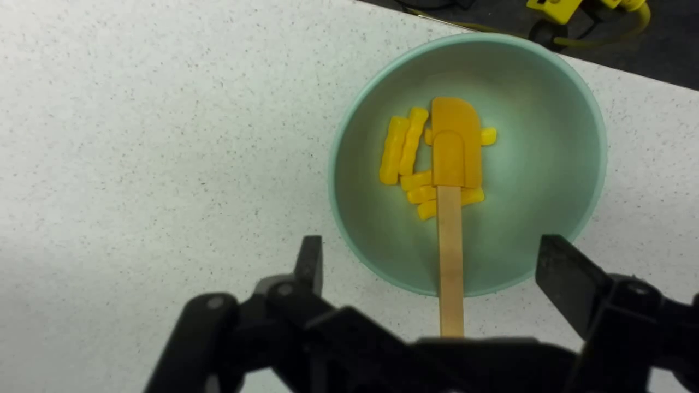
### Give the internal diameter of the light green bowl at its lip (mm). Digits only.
159

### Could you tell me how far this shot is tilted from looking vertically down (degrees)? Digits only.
19

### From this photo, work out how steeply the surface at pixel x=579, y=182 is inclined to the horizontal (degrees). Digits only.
83

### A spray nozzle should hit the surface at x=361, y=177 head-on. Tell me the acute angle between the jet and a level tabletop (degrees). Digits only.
25

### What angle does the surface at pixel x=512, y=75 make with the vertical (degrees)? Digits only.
18

